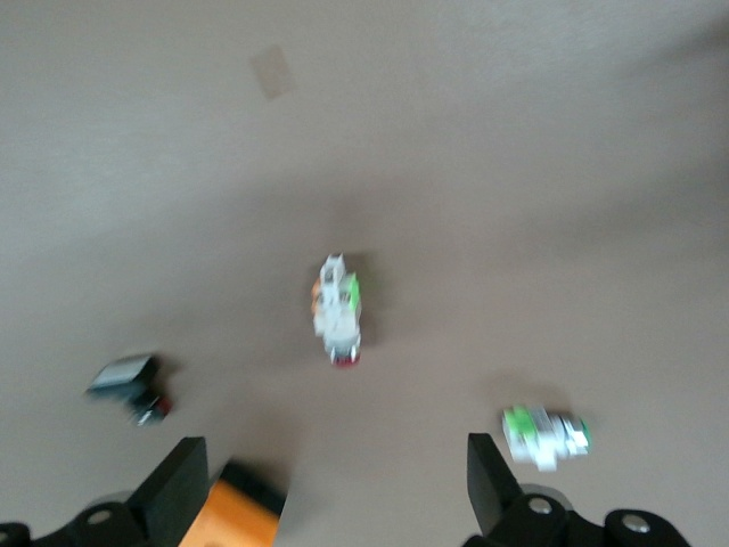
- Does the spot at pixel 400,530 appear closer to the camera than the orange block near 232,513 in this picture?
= No.
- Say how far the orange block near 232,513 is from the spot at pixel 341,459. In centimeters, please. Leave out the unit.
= 10.4
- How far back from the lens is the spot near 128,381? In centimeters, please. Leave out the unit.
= 36.1
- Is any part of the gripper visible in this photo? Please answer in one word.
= Yes
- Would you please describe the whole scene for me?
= A few small, slightly blurry objects are spread out on a plain greyish surface, including a dark one on the left and two mostly white ones with green parts. Two black gripper fingers reach in from the bottom edge, and an orange and black object is partly visible between them.
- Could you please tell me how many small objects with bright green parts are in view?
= Two objects
